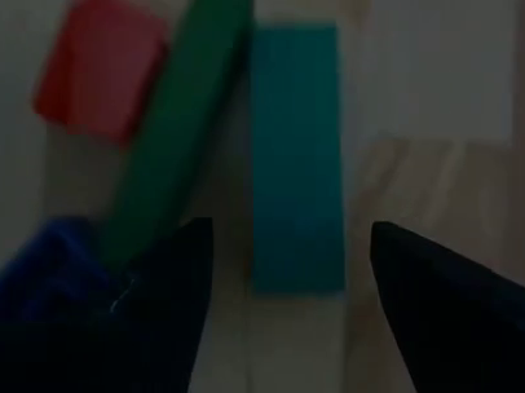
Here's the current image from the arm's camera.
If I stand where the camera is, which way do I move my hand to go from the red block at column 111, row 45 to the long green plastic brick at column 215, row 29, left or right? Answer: right
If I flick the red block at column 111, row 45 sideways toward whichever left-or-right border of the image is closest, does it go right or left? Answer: left
